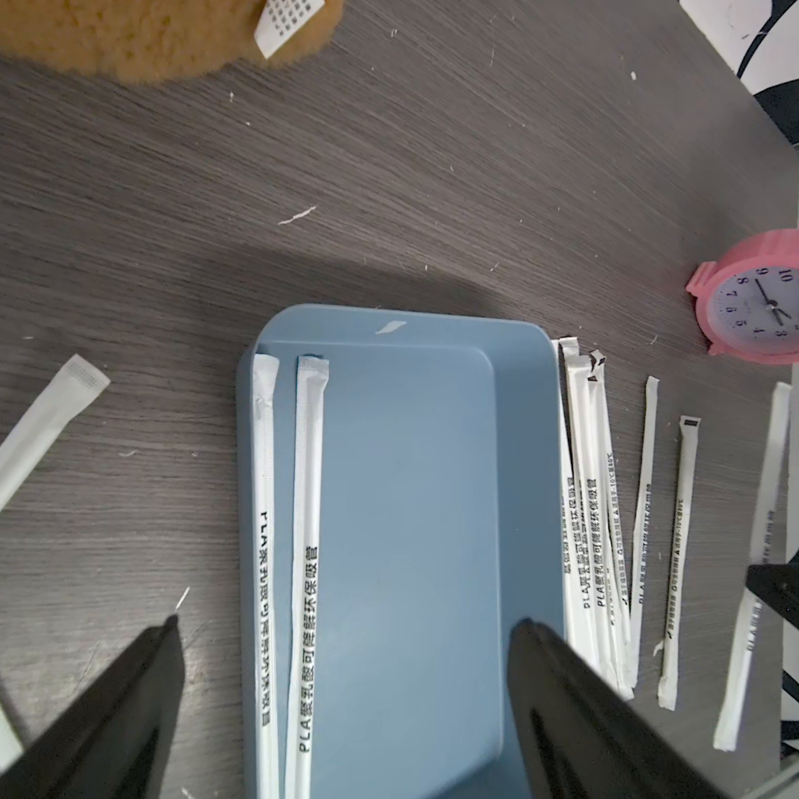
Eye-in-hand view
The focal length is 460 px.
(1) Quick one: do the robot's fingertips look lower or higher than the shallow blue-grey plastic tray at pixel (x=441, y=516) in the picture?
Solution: Lower
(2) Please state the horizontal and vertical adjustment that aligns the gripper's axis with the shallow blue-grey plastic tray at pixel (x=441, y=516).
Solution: Right by 62 millimetres and down by 88 millimetres
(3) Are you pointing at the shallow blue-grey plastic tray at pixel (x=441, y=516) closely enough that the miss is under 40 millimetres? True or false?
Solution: False
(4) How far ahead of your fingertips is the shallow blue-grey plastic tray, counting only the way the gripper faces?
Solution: Approx. 144 millimetres
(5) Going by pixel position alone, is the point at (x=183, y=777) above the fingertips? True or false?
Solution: False
